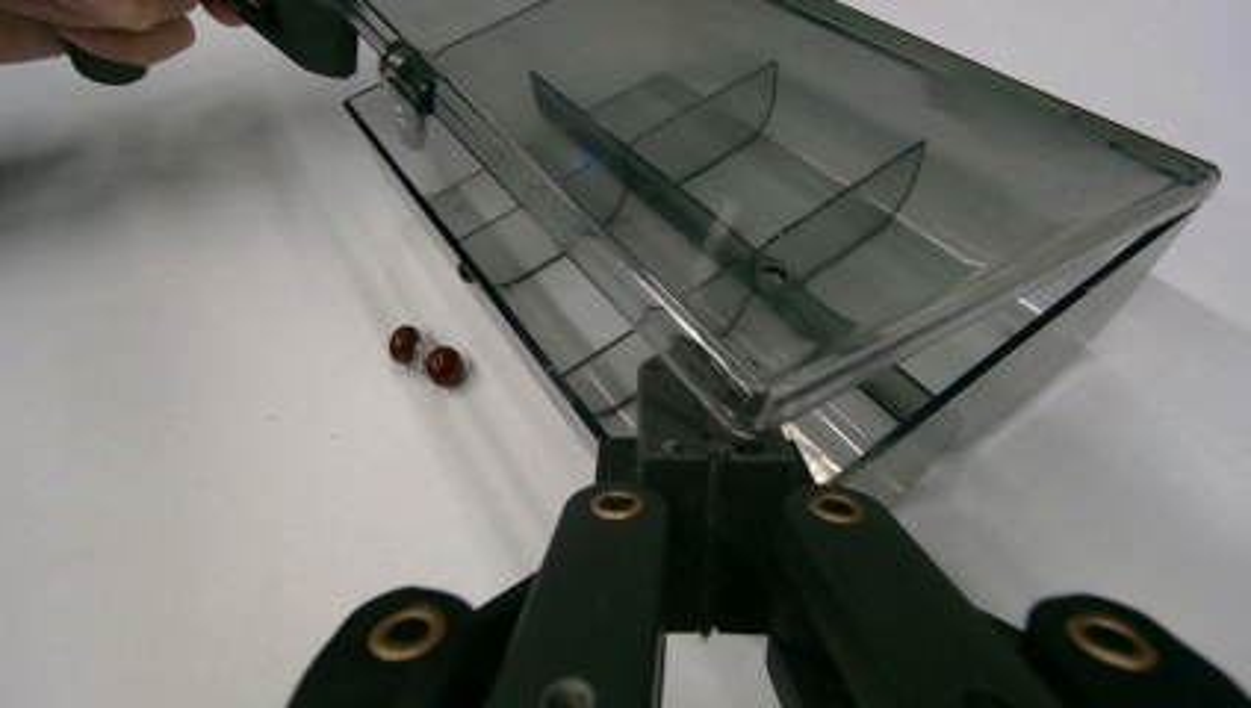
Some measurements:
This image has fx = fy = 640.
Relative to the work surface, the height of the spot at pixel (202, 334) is 0 cm.
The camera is 14 cm above the work surface.
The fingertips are 5 cm off the work surface.
